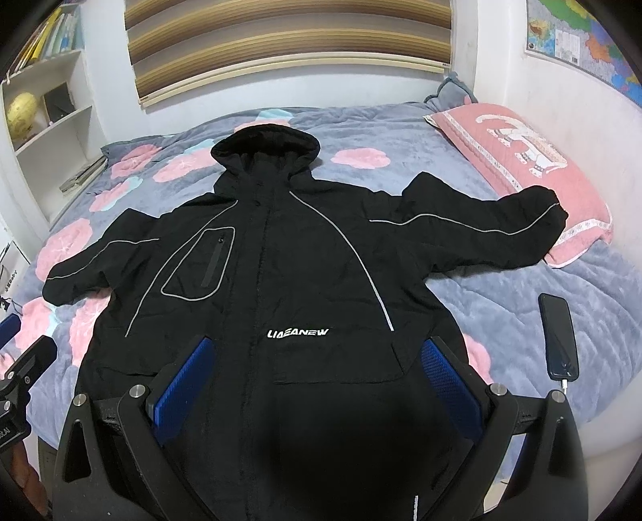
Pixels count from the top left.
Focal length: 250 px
Of the surface at (192, 375) and the surface at (279, 281), which has the smaller depth?
The surface at (192, 375).
Order the surface at (309, 130) and the surface at (157, 231) by distance to the camera: which is closest?
The surface at (157, 231).
camera distance: the surface at (342, 98) less than the surface at (381, 399)? Return a boolean.
False
I want to know how far the surface at (381, 399) is from the surface at (450, 271).
22.1 centimetres.
